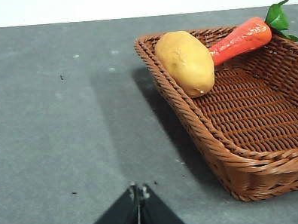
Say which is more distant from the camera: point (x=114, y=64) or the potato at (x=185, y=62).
point (x=114, y=64)
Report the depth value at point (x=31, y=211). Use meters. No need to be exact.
about 0.28 meters
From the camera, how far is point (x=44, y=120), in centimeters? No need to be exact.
about 39 centimeters
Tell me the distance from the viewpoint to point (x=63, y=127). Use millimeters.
about 382 millimeters
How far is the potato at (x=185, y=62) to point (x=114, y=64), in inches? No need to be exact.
about 7 inches
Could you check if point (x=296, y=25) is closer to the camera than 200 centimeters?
yes
